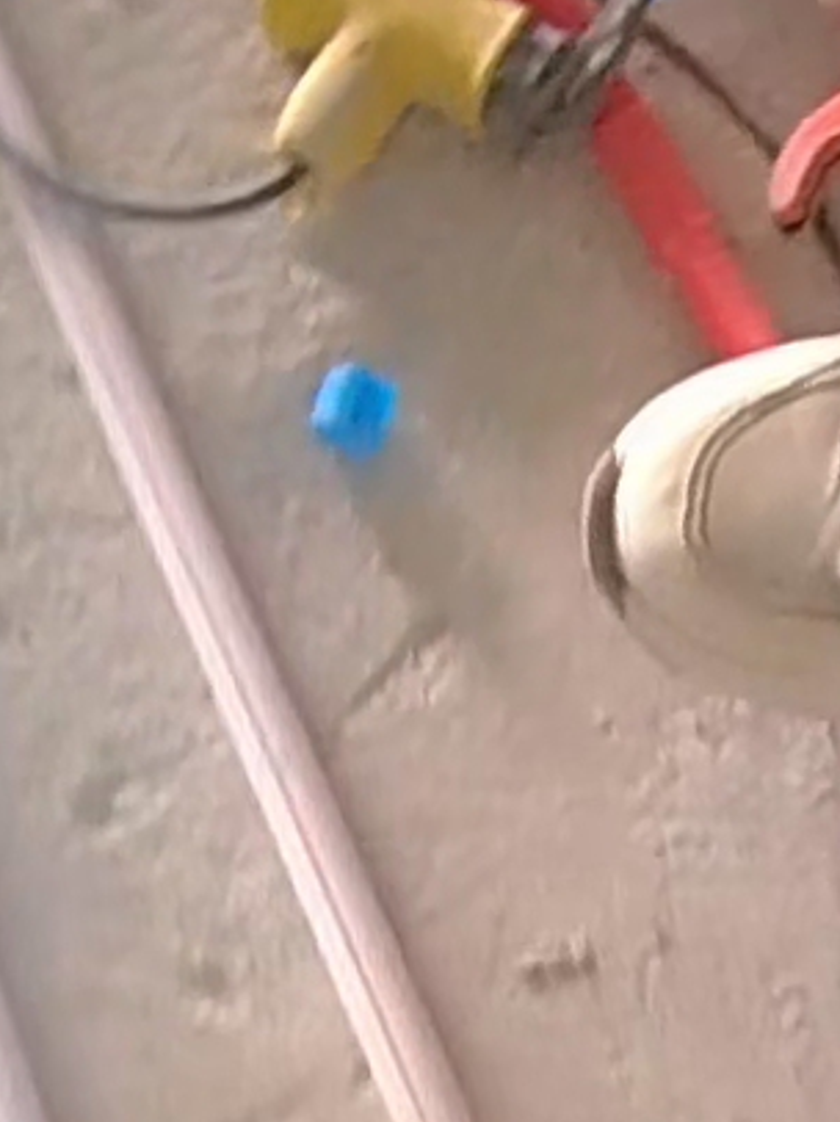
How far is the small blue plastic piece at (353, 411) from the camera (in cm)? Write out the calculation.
Edge pixels: (374, 369), (334, 451)
Actual span ~ 2.8 cm
Span in the image = sqrt((374 - 334)**2 + (451 - 369)**2) = 91 px
Focal length ~ 1720 px
Distance from the camera = focal length * actual span / span in the image = 1720 * 2.8 / 91 = 52.9 cm
